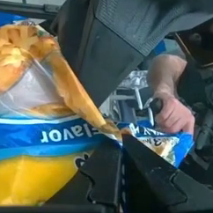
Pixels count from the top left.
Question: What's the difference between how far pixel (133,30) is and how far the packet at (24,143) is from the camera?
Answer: approximately 0.9 inches

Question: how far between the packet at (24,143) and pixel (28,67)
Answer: approximately 1.2 inches

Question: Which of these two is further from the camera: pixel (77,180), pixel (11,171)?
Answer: pixel (11,171)

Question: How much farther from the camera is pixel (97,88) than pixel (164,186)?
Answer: approximately 2.2 inches

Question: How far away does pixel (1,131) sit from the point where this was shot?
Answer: approximately 4.1 inches

